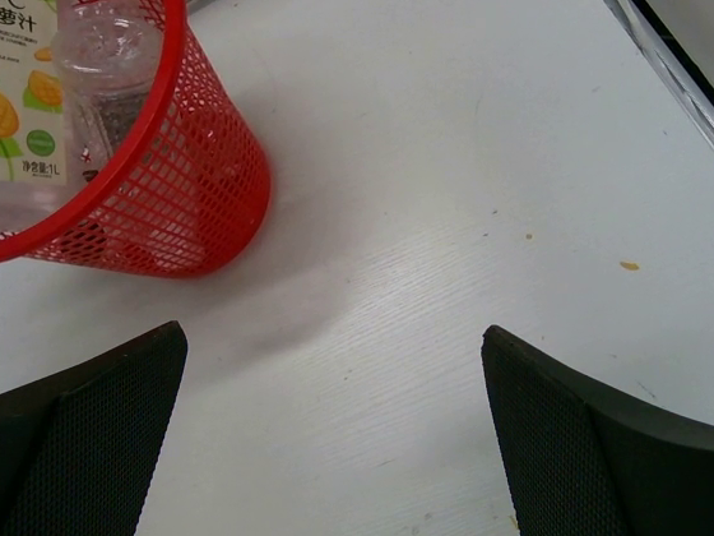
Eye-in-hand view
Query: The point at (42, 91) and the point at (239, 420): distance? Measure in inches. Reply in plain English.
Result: The segment joining the point at (42, 91) and the point at (239, 420) has a length of 11.8 in.
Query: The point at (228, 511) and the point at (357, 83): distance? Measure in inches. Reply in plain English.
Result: The segment joining the point at (228, 511) and the point at (357, 83) has a length of 16.6 in.
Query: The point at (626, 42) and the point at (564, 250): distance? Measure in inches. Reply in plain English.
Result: The segment joining the point at (626, 42) and the point at (564, 250) has a length of 7.8 in.
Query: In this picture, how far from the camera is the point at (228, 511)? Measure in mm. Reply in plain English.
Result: The point at (228, 511) has a depth from the camera of 432 mm.
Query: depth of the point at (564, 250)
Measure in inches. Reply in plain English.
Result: Relative to the camera, the point at (564, 250) sits at a depth of 16.2 in.
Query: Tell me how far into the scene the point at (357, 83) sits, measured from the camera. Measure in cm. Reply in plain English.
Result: The distance from the camera to the point at (357, 83) is 50.6 cm.
